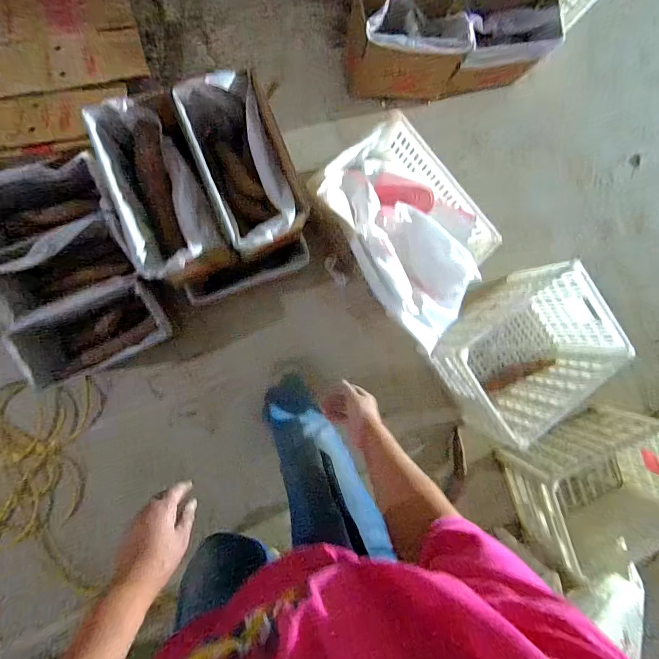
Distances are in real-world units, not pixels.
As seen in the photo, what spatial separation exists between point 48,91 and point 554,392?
1.715 metres

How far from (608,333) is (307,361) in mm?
971

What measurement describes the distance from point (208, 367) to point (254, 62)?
1.105 m

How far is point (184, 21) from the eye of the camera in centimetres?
113.8

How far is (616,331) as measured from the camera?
3.399ft

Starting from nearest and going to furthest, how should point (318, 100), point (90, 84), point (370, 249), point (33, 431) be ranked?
point (370, 249) → point (90, 84) → point (33, 431) → point (318, 100)

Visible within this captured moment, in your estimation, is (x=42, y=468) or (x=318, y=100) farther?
(x=318, y=100)

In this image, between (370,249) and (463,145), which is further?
(463,145)

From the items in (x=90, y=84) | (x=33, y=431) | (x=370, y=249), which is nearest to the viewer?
(x=370, y=249)

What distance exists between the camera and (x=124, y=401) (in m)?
1.138

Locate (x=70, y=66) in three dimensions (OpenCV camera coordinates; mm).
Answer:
(-704, -715, 937)

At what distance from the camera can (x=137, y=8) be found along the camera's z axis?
3.554 feet

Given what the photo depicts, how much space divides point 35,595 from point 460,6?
2213 mm

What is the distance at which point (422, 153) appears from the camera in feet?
3.294

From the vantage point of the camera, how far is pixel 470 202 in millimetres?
993

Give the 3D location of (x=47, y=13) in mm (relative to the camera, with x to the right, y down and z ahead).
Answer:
(-845, -947, 1028)

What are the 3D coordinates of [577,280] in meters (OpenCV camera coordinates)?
(0.749, -0.149, 1.052)

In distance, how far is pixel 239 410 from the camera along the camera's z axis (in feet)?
4.083

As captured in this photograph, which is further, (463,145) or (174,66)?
(463,145)

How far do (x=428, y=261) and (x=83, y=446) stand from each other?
1190 mm

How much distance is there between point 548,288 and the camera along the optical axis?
1.154m

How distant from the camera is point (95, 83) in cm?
96.4

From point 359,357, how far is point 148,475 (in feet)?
2.674
